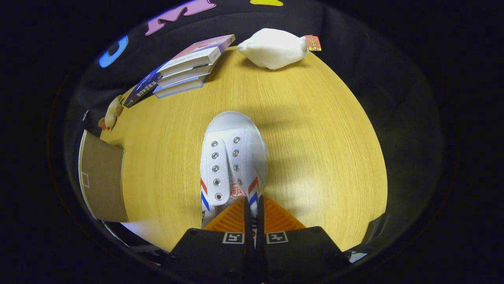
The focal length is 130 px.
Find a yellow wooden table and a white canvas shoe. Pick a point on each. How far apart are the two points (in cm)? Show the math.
Yellow wooden table: pixel (315, 138), depth: about 18.5 cm
White canvas shoe: pixel (230, 157), depth: about 14.9 cm
Difference across the image: about 12.5 cm
Depth difference = 18.5 - 14.9 = 3.6 cm
Total distance = sqrt(difference across the image^2 + depth difference^2) = sqrt(12.5^2 + 3.6^2) = 13.0 cm
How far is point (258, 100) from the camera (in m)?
0.229
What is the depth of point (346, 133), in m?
0.180
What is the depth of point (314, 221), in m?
0.137
